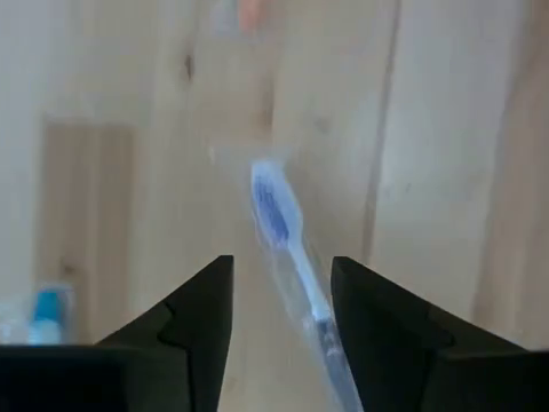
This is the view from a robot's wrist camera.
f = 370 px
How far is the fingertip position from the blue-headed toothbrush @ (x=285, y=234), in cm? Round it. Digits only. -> 4
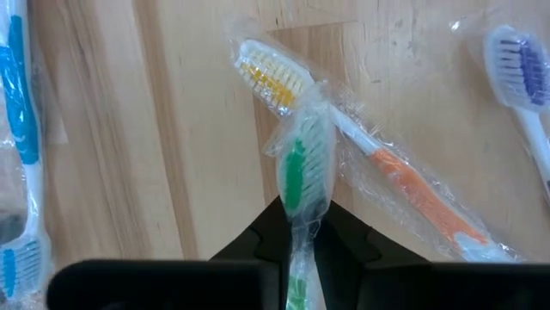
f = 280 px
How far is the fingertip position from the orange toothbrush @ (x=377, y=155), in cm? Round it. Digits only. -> 4
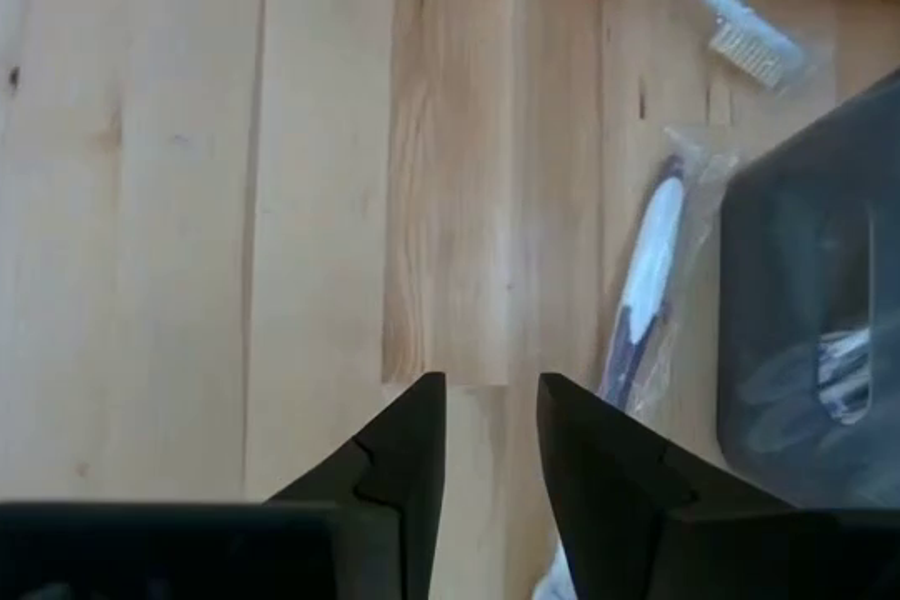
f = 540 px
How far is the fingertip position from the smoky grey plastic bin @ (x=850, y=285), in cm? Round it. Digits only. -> 11
